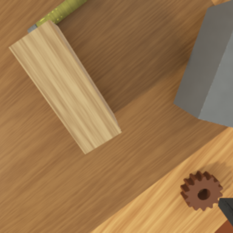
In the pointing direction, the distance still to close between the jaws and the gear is 13.8 cm.
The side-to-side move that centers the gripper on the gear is 12.6 cm right.
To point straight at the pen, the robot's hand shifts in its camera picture up.
